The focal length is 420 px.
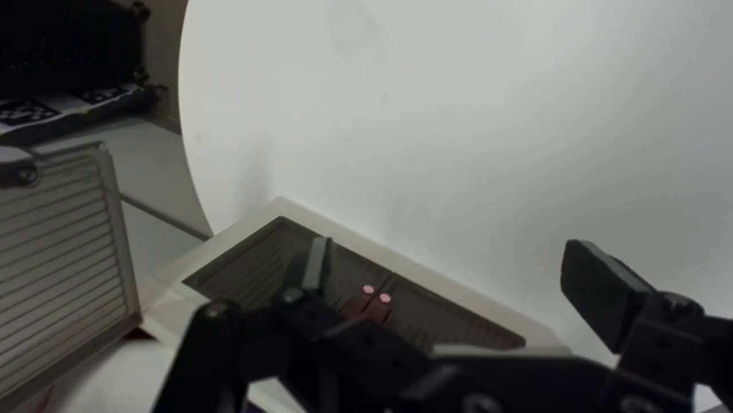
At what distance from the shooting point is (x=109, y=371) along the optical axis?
1.389 feet

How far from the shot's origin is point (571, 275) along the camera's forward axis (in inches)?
6.12

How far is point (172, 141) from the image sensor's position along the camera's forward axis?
159.4 cm

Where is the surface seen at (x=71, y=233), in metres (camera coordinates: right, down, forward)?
(-0.253, 0.022, 0.358)

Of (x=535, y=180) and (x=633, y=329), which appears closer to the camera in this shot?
(x=633, y=329)

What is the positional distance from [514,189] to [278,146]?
0.365 meters

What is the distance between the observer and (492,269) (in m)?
0.592

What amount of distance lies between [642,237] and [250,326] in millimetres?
518

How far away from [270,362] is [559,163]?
47.4 centimetres

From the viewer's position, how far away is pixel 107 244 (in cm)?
39.1

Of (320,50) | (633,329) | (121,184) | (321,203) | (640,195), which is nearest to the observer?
(633,329)

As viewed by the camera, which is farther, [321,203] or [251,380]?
[321,203]

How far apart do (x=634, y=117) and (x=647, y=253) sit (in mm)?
162

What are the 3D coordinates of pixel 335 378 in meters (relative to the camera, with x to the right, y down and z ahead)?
(-0.007, 0.039, 0.095)

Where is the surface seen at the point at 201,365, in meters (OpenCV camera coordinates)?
(-0.035, 0.033, 0.089)

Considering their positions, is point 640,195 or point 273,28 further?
point 273,28

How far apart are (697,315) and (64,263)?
0.426m

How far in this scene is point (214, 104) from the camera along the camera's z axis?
0.692 m

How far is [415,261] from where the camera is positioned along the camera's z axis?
0.638 m

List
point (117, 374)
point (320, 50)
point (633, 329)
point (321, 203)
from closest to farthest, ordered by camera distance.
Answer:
point (633, 329)
point (117, 374)
point (320, 50)
point (321, 203)

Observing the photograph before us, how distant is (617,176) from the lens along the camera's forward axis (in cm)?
47.9

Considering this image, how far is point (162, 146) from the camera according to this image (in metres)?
1.540

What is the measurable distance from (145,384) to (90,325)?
0.269 ft
